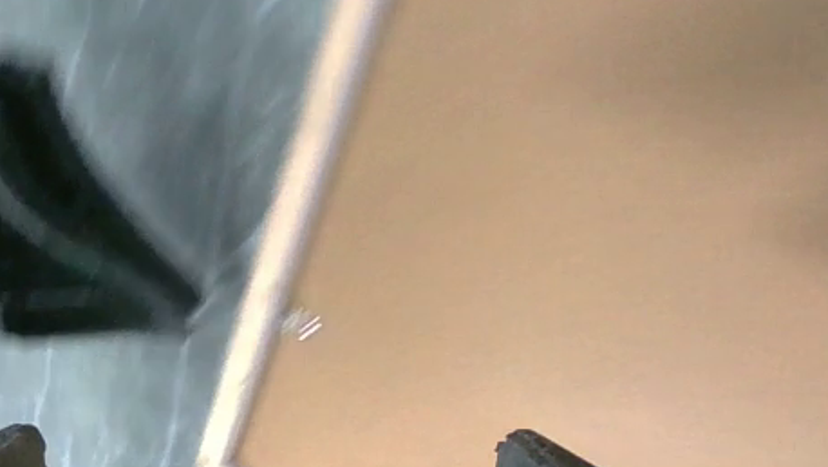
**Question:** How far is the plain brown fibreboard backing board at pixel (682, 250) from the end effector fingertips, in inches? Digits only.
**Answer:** 5.3

